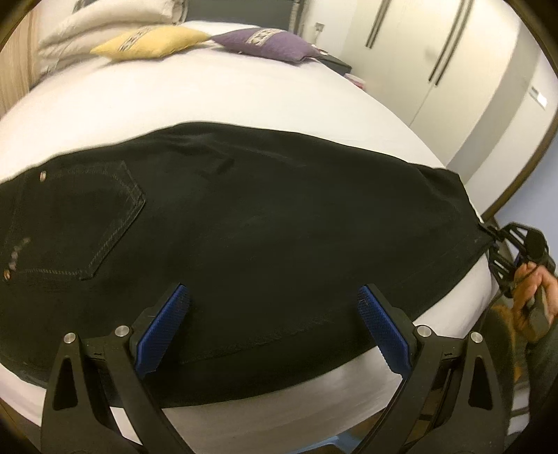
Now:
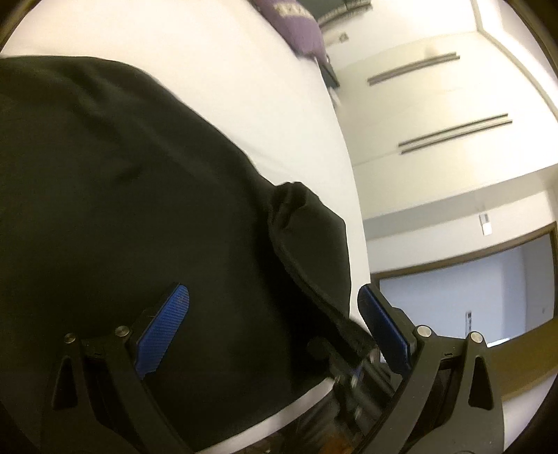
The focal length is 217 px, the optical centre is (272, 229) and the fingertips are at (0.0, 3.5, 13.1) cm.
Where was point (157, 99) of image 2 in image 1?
[222, 129]
